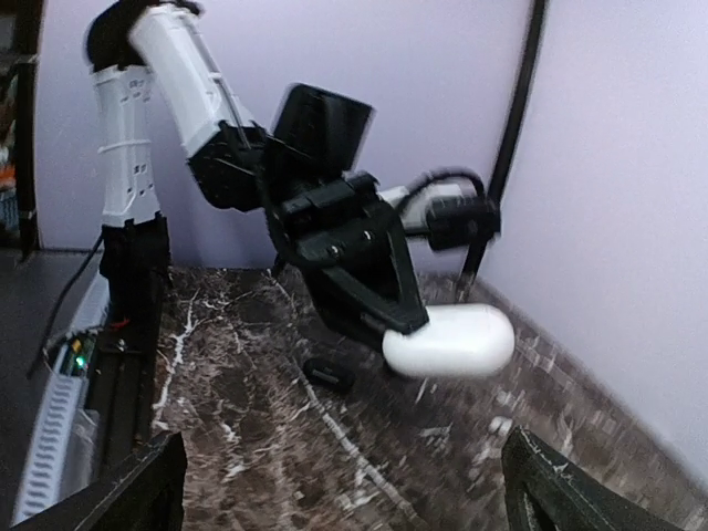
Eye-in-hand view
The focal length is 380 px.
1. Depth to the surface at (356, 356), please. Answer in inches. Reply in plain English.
The z-distance from the camera to the surface at (356, 356) is 20.7 in.
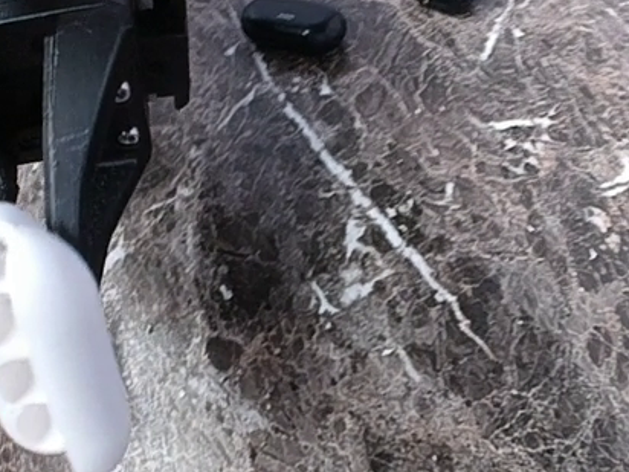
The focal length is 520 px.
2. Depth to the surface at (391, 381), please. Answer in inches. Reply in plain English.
The z-distance from the camera to the surface at (391, 381) is 8.6 in.
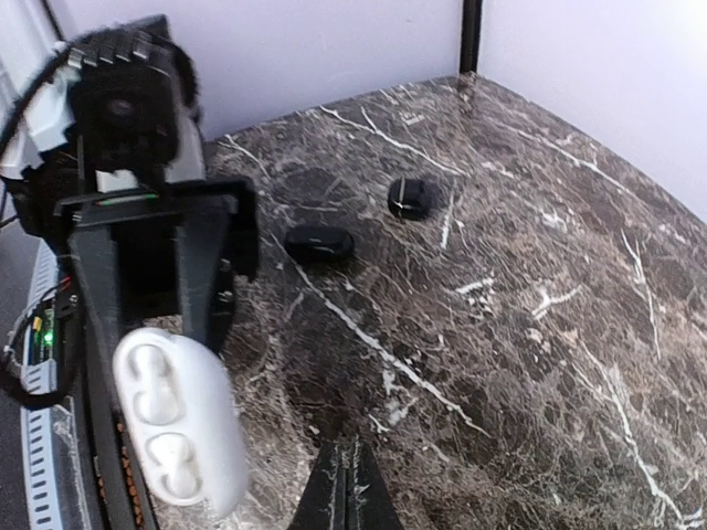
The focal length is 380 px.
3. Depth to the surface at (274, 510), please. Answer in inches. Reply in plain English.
The z-distance from the camera to the surface at (274, 510) is 8.4 in.
